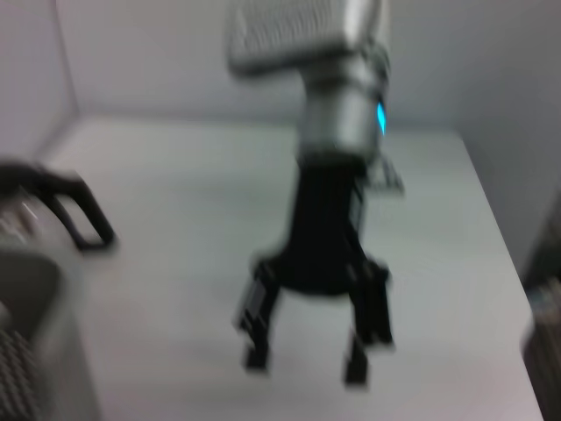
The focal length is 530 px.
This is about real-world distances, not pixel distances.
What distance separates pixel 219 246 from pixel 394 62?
0.396 meters

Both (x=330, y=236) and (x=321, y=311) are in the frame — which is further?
(x=321, y=311)

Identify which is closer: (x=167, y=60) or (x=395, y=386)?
(x=395, y=386)

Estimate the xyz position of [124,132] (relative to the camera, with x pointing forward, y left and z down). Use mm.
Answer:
(739, 207, -113)

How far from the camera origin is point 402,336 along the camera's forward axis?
18.05 inches

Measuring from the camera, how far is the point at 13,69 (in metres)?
0.679

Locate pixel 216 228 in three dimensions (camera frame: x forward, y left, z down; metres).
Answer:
(0.572, 0.062, 0.015)

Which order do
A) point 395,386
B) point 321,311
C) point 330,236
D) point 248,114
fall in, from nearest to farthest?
point 330,236 < point 395,386 < point 321,311 < point 248,114

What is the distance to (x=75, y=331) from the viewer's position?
0.288 meters

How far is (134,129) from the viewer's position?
0.746 meters

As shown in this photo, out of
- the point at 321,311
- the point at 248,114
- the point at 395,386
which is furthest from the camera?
the point at 248,114

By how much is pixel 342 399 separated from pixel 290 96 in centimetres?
50.5

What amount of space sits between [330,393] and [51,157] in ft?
1.557

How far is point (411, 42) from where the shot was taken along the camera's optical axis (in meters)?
0.741

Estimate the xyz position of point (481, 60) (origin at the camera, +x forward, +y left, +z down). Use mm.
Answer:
(745, -286, -213)

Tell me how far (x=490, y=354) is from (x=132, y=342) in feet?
0.974

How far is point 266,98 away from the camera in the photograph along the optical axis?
80.7cm

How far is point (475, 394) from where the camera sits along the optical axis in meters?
0.416

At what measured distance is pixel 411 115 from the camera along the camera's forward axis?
0.788 meters

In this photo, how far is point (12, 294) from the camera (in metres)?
0.307

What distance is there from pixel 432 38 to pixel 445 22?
25 mm

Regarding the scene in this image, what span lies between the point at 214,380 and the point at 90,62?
564 millimetres
